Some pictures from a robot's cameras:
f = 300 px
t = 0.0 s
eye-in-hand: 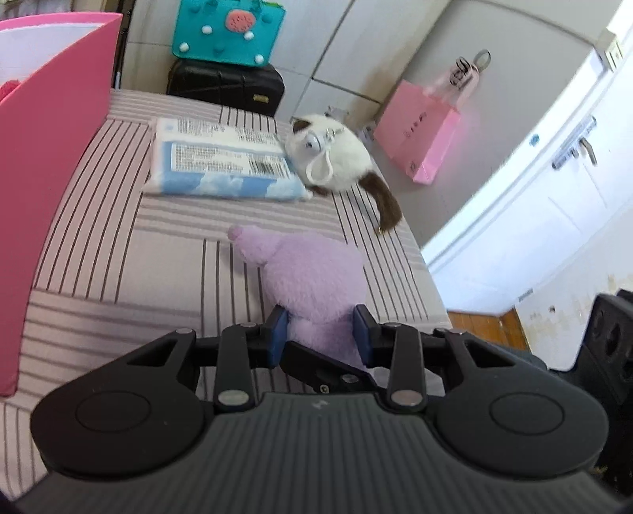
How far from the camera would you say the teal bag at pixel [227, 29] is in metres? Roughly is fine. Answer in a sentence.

Its depth is about 0.62 m.

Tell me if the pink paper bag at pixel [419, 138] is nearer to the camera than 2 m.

yep

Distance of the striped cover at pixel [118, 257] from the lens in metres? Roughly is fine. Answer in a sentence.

I'd say 0.16 m.

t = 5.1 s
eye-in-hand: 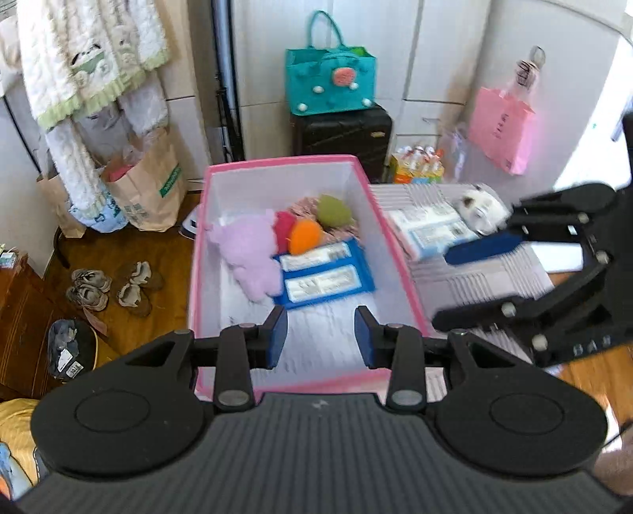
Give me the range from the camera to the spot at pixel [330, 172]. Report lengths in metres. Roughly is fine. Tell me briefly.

Looks like 0.41 m.

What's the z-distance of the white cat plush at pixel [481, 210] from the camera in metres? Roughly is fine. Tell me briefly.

About 0.43 m from the camera.

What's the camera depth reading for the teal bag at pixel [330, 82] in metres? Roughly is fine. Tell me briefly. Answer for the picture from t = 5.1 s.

Maybe 0.84 m.

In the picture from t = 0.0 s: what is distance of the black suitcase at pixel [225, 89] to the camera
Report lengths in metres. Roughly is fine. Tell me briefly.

Depth: 0.73 m.

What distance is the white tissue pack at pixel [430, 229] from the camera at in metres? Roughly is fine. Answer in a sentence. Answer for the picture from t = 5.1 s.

It's 0.44 m away.

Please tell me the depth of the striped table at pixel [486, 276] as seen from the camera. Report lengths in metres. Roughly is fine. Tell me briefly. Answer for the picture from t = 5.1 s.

0.41 m from the camera.

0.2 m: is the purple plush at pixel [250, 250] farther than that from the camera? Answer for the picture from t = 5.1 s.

yep

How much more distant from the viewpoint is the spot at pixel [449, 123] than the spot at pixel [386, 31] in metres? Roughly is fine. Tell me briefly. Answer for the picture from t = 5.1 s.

About 0.40 m.

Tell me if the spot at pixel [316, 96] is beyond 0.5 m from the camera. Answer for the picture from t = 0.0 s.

yep

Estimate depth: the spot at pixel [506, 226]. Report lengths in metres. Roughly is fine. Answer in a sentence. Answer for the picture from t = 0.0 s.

It's 0.84 m away.

